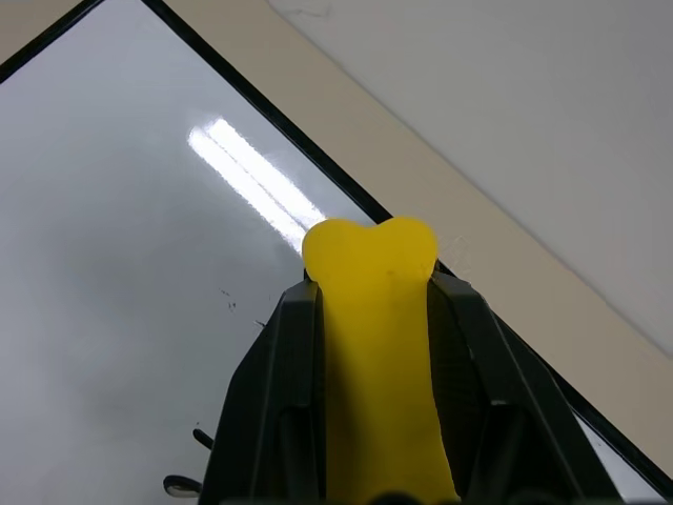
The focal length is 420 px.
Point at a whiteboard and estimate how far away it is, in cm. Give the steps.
Pixel: (160, 205)
Edges: (185, 44), (185, 475)
Size in the image = 475 − 44 = 431 px
Physical size ≈ 12.8 cm
Depth = focal length × physical size / size in the image = 420 × 12.8 / 431 = 12.5 cm
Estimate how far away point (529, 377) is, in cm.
6.4
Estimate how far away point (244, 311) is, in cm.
11.8
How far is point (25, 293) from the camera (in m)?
0.119
